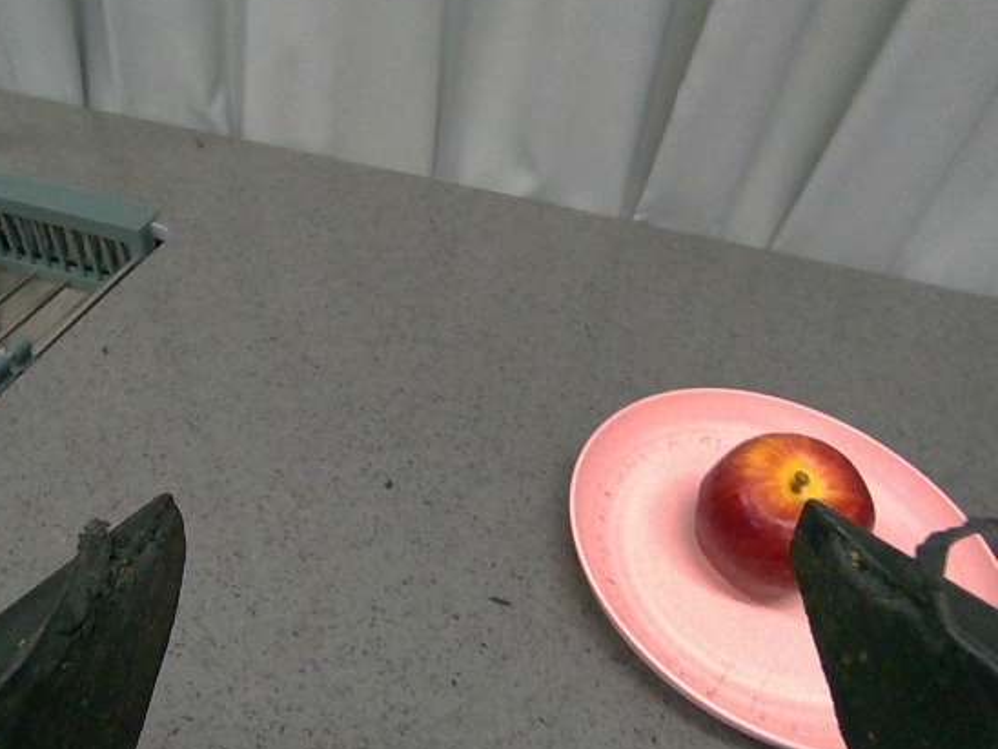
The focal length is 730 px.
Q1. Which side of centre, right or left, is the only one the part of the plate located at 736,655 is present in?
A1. right

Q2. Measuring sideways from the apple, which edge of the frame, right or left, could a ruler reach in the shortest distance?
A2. right

